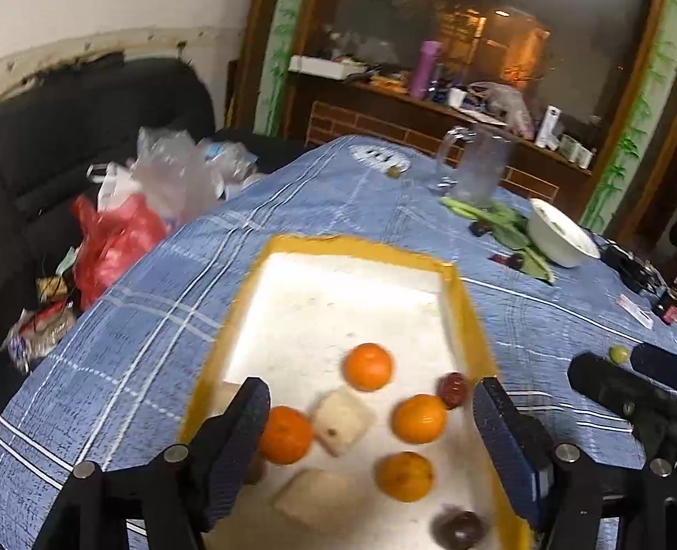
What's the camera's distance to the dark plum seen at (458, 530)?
15.0 centimeters
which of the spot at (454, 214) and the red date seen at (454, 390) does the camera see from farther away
the spot at (454, 214)
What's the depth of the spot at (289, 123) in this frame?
132.8 centimeters
